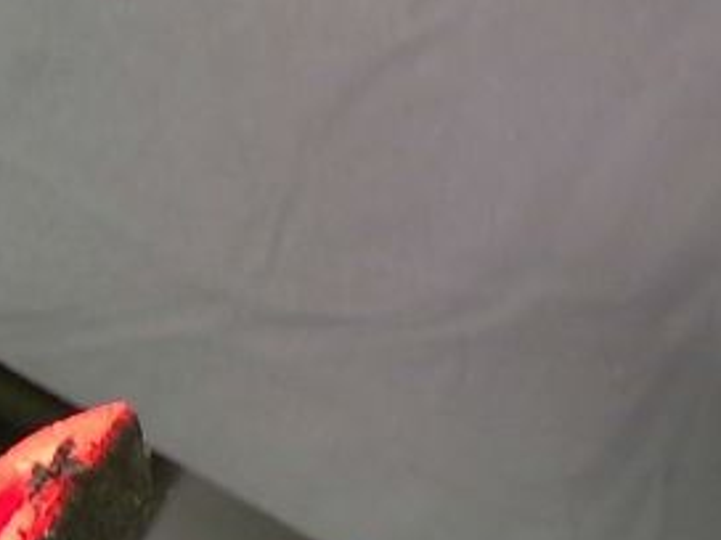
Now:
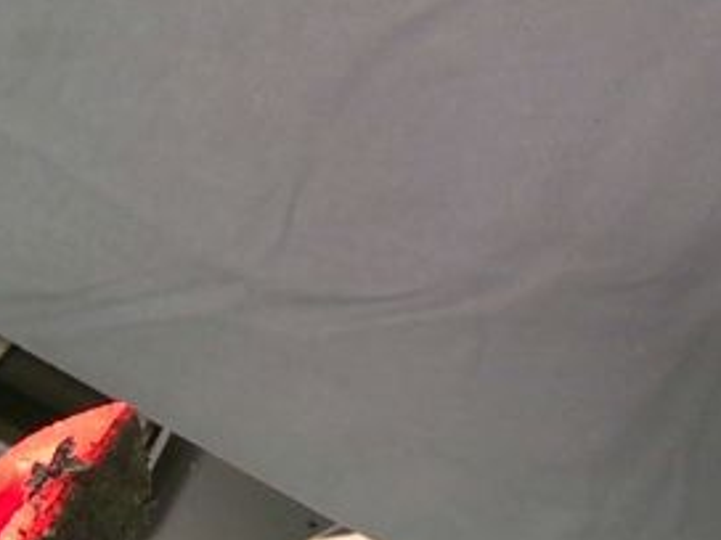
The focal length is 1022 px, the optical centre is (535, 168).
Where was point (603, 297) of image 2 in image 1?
[582, 319]
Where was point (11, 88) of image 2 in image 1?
[6, 111]
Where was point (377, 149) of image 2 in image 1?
[364, 173]
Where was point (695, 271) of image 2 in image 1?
[672, 294]
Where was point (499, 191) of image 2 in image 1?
[482, 216]
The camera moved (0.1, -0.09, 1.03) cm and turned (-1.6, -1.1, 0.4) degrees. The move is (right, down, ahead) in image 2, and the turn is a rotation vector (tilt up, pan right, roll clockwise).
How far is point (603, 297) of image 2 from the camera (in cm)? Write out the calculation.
Match in image 1: (582, 319)
Lens distortion: small
With the camera's turn undone = (582, 319) rotated by (1.6, 1.1, -0.4) degrees = (602, 290)
Parallax in y = 290 − 297 = -7 px, too small to triangulate
Estimated depth ≈ 35.5 cm
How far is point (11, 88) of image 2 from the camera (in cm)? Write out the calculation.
Match in image 1: (6, 111)
Lens distortion: small
With the camera's turn undone = (6, 111) rotated by (1.6, 1.1, -0.4) degrees = (29, 87)
Parallax in x = 29 − 11 = 18 px
Pixels from centre = 29 − 535 = -506 px
Depth = (focal length × move right − pixels from centre × move ahead) ÷ parallax = (1022 × 0.1 − (-506) × 1.03) ÷ 18 = (102.2 − (-521.18)) ÷ 18 = 623.38 ÷ 18 = 34.6 cm
